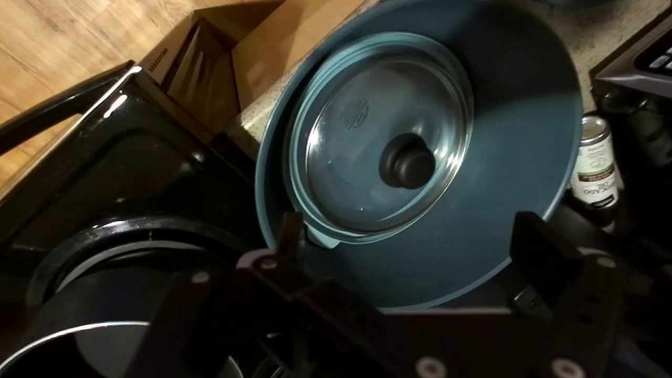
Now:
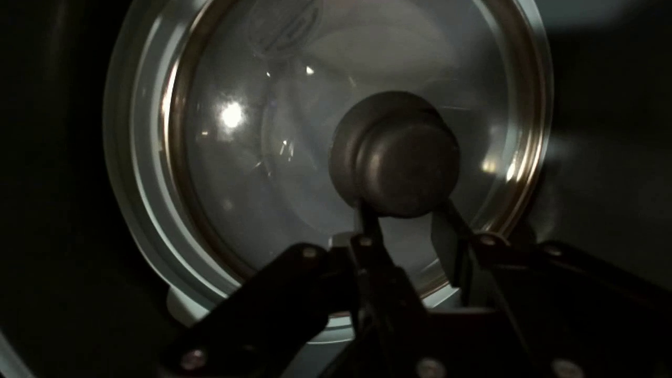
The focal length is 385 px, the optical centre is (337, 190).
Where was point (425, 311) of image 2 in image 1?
on the gripper
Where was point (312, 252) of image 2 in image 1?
on the gripper
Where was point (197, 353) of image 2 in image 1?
on the gripper
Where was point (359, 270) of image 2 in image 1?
on the gripper
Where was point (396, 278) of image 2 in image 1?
on the gripper
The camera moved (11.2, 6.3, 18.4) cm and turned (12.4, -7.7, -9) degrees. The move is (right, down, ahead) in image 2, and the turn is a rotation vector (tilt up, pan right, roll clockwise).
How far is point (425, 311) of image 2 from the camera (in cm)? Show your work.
Same point in image 1: it moves with the camera, so can't triangulate
Estimated depth: about 8.8 cm
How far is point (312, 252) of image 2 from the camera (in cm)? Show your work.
Same point in image 1: it moves with the camera, so can't triangulate
Estimated depth: about 11.9 cm
